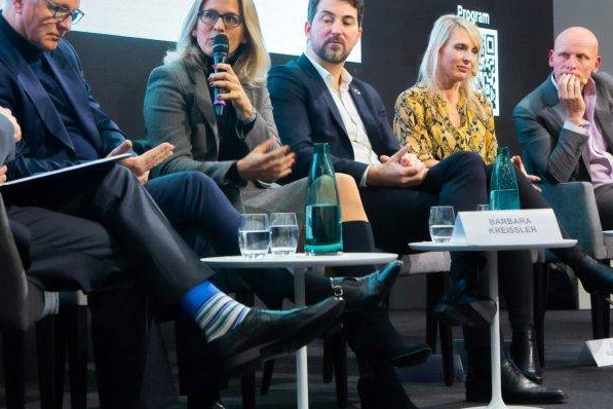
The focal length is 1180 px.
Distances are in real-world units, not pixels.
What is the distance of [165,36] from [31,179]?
214 centimetres

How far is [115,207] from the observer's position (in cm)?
227

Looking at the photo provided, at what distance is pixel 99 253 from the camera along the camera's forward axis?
2251mm

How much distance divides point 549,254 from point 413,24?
220 centimetres

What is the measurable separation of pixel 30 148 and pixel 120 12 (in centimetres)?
149

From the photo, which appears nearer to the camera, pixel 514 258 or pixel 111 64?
pixel 514 258

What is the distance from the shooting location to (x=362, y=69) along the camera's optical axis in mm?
5710

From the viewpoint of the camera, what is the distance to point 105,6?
13.2 ft

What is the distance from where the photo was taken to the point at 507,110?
680 centimetres

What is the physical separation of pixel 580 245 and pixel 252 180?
146 cm

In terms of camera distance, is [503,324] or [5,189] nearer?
[5,189]

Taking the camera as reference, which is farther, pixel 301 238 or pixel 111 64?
pixel 111 64

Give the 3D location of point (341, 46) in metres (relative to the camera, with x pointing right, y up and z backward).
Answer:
(0.11, 0.50, -3.74)

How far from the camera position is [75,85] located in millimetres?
2855

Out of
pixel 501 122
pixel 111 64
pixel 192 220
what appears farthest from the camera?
pixel 501 122

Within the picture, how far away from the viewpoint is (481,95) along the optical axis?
14.0 ft

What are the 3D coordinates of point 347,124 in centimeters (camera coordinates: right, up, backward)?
(13, 25, -375)

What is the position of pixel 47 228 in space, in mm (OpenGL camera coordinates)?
(-496, -47, -2249)

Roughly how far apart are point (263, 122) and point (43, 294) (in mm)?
1223

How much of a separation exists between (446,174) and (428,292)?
0.58 meters

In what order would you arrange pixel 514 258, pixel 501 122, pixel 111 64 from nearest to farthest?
pixel 514 258, pixel 111 64, pixel 501 122

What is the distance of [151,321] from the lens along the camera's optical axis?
231cm

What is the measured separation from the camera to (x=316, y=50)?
376 centimetres
